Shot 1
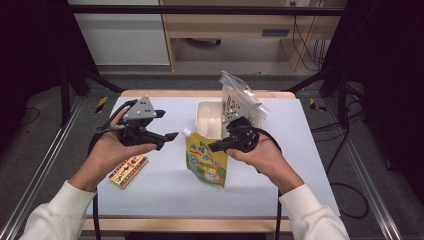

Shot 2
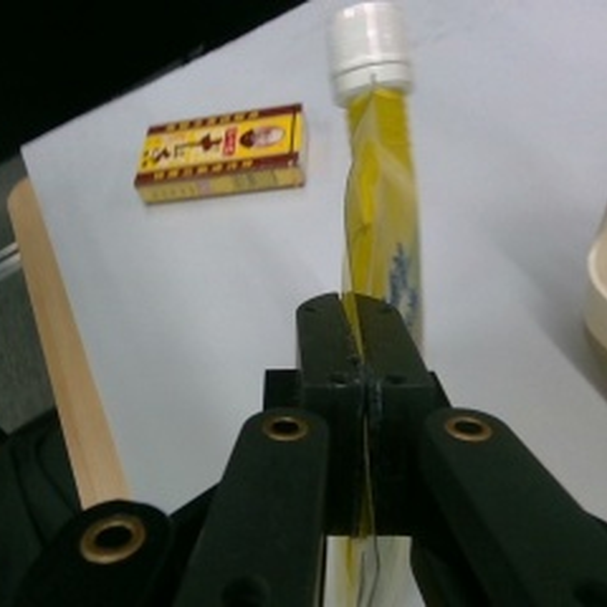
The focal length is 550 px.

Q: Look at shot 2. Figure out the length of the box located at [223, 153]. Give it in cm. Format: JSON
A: {"estimate_cm": 12.2}
